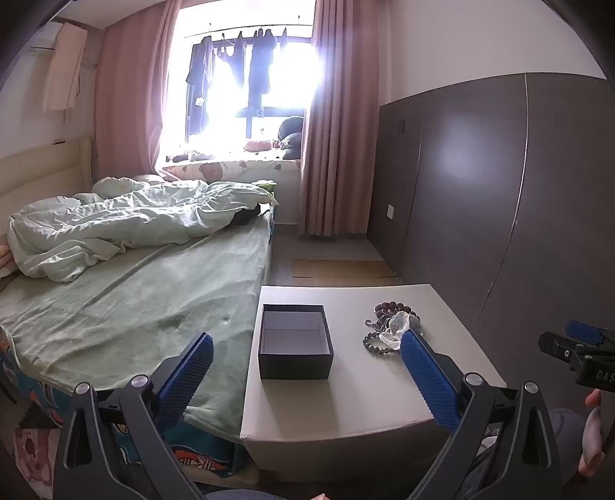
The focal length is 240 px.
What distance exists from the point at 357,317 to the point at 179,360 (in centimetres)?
42.9

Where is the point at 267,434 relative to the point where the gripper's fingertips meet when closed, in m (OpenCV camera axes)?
(-0.051, 0.183, 0.112)

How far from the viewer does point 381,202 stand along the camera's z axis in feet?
5.741

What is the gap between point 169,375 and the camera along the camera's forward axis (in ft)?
0.232

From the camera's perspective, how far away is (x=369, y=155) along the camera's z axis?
172.5 centimetres

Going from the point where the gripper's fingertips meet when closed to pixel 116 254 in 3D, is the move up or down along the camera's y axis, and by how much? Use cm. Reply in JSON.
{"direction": "up", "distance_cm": 6.7}

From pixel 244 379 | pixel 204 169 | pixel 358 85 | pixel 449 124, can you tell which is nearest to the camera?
pixel 244 379

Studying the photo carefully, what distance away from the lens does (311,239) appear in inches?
79.45

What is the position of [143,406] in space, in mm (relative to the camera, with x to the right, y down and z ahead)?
(-51, 45, 50)

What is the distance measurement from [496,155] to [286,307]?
0.893 meters

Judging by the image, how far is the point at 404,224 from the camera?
1398mm

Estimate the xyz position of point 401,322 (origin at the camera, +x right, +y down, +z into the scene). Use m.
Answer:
(0.175, 0.110, 0.407)

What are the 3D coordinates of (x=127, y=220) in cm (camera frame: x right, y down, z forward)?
(-66.7, -15.8, 67.4)

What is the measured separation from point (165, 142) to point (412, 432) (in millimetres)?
2612

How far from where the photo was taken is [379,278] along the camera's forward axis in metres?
1.497

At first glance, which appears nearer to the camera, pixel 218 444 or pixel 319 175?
pixel 218 444

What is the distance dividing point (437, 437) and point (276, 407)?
315 millimetres

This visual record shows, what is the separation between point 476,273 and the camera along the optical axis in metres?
0.773

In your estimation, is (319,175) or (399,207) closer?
(399,207)

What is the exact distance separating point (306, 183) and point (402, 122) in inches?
34.20

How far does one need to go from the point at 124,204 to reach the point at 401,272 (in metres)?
1.673

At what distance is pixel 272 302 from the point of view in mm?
502

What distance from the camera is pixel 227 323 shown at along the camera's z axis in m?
0.426

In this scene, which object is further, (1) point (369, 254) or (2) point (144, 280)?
(1) point (369, 254)

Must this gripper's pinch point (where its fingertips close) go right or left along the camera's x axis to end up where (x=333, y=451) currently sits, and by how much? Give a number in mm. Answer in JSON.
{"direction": "right", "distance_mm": 37}

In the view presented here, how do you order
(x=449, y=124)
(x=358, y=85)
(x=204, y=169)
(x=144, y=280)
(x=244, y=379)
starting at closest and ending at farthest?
(x=244, y=379) → (x=144, y=280) → (x=449, y=124) → (x=358, y=85) → (x=204, y=169)

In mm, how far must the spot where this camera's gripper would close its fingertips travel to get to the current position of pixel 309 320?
296
